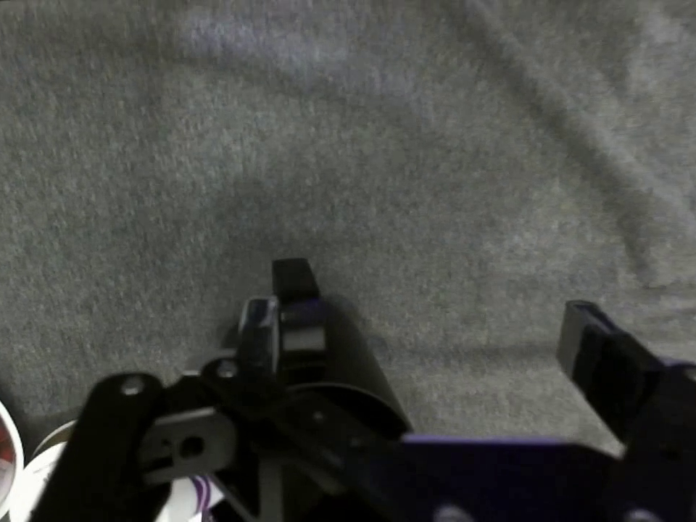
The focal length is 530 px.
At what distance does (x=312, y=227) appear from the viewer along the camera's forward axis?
0.914 ft

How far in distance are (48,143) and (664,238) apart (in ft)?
1.091

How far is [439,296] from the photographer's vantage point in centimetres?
30.2

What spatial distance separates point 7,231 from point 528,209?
0.269 metres

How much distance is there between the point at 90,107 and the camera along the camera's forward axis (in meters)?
0.245

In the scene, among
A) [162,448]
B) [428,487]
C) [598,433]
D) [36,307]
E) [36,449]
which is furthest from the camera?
[598,433]

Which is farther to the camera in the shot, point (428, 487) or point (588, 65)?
point (588, 65)

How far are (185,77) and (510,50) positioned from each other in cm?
15.9

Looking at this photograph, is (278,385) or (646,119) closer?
(278,385)

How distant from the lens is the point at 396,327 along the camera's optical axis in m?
0.303

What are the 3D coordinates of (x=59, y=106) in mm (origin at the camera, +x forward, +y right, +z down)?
(243, -135, -72)

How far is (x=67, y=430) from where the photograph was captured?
28.3cm

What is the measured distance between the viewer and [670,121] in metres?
0.295

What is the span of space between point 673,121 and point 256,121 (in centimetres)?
22.2

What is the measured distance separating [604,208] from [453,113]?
4.09 inches

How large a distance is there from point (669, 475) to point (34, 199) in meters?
0.270

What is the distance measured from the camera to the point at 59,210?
256 mm

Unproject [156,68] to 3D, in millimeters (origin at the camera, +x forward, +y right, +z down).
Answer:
(245, -90, -90)

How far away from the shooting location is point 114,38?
23.9cm

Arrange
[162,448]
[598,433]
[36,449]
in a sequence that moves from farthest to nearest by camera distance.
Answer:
[598,433], [36,449], [162,448]

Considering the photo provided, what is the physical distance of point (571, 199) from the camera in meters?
0.298

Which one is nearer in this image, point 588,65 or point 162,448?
point 162,448

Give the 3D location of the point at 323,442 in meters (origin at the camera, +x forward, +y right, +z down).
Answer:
(0.086, -0.004, 0.029)
